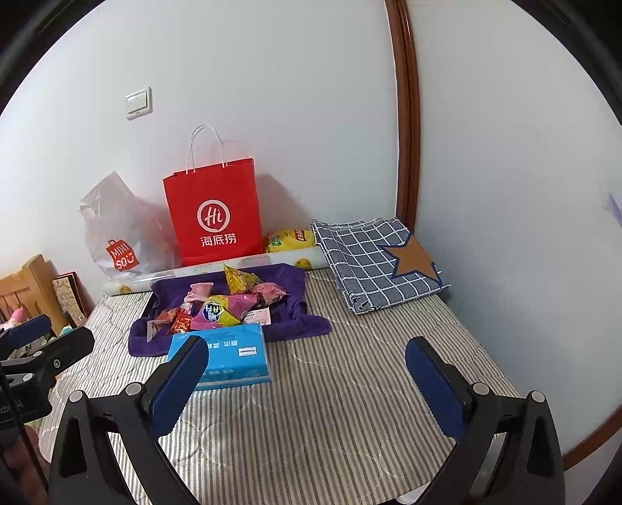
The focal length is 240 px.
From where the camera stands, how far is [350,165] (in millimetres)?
668

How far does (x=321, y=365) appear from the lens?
1.195ft

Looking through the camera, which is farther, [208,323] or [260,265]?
[260,265]

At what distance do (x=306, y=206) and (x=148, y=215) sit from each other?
46.6 cm

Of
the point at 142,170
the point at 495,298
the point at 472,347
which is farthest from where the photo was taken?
the point at 142,170

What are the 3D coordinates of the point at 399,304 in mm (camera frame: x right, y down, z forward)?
(198, 74, 482)

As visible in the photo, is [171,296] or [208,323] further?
[171,296]

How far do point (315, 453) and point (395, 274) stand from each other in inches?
16.33

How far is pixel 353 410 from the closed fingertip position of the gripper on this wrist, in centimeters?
23.6

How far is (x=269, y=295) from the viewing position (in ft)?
1.498

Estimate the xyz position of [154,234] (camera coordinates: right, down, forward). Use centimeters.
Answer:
(-40.7, -9.7, 54.3)

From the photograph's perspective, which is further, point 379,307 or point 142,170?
point 142,170

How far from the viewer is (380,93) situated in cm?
55.8

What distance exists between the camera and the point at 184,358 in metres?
0.086

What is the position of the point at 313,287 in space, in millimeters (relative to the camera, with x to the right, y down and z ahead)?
(17, 40, 550)

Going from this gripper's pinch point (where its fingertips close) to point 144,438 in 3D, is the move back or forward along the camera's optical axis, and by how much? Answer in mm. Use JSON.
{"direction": "back", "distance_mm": 86}

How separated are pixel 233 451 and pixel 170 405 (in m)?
0.256

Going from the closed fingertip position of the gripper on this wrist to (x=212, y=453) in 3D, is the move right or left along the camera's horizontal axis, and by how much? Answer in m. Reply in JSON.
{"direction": "left", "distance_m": 0.125}

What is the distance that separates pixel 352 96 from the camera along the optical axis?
558mm

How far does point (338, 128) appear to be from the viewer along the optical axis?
1.984 feet

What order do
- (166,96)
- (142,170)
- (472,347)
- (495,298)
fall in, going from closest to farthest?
(472,347) → (495,298) → (166,96) → (142,170)

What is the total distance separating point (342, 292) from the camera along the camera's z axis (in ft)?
1.680

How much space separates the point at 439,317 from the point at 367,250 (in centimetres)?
25.1

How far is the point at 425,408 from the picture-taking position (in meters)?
0.275

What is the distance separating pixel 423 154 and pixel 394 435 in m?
0.711

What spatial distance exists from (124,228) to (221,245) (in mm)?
268

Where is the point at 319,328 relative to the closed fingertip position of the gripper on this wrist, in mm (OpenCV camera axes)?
(22, 70, 295)
